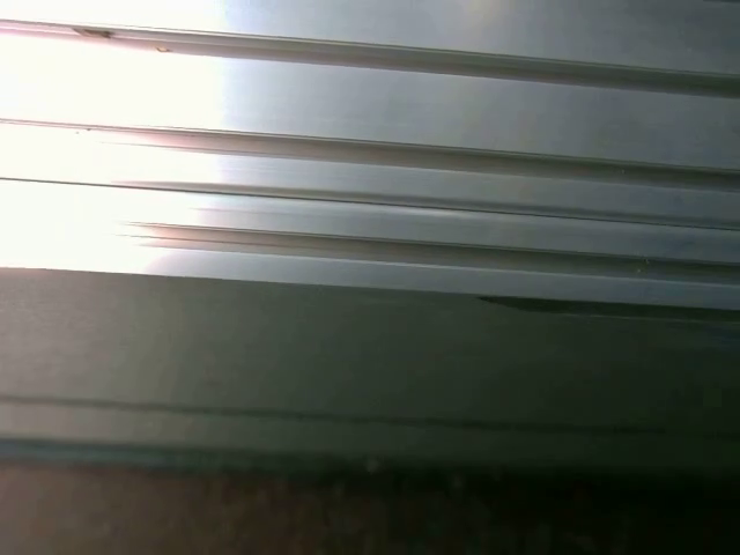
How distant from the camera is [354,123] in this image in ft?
0.612

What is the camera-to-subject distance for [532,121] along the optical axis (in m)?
0.190

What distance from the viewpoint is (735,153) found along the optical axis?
0.191 m

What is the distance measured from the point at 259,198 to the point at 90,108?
7.7cm

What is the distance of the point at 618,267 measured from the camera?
0.686 feet

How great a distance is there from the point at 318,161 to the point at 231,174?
36 mm

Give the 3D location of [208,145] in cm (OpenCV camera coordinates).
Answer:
(-6.6, -5.7, 18.8)

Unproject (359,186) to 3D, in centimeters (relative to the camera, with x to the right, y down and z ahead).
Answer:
(-0.5, -4.1, 19.4)

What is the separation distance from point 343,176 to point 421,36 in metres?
0.064

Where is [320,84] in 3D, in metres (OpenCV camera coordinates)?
(-0.020, -0.080, 0.185)

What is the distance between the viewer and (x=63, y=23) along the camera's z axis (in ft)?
0.593

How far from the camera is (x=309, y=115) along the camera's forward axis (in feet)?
0.609

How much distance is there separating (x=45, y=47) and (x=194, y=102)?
0.209 feet

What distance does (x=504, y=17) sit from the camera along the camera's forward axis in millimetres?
181

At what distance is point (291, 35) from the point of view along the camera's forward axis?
0.595 feet

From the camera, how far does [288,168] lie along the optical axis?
0.190m

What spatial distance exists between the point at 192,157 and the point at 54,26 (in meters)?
0.074

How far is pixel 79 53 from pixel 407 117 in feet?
0.445
